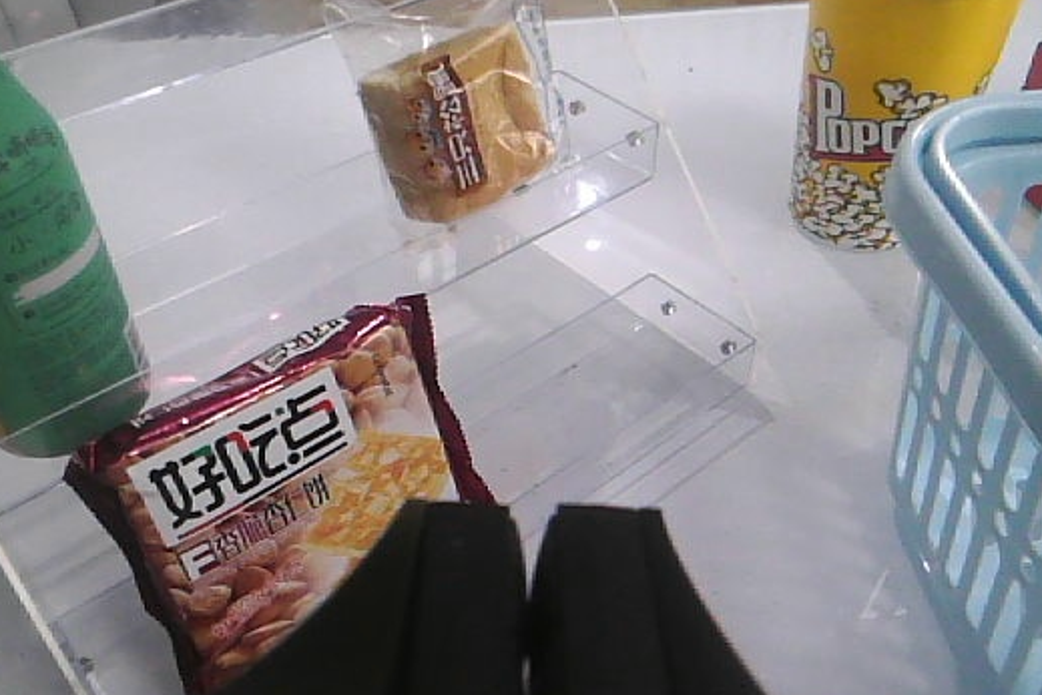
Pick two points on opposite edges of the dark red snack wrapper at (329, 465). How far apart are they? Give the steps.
Physical span ≈ 13.4 cm
Opposite edges: (135, 576), (444, 401)
Span in pixels = √((444 − 135)² + (576 − 401)²) = 355 px
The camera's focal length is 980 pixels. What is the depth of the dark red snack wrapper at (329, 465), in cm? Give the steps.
Depth = focal length × physical span ÷ span in pixels = 980 × 13.4 ÷ 355 = 37.0 cm
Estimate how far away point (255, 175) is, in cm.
70.4
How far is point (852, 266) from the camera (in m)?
0.61
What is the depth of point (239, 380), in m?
0.37
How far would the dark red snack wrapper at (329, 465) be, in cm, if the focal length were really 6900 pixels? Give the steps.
Depth = focal length × physical span ÷ span in pixels = 6900 × 13.4 ÷ 355 = 260.5 cm
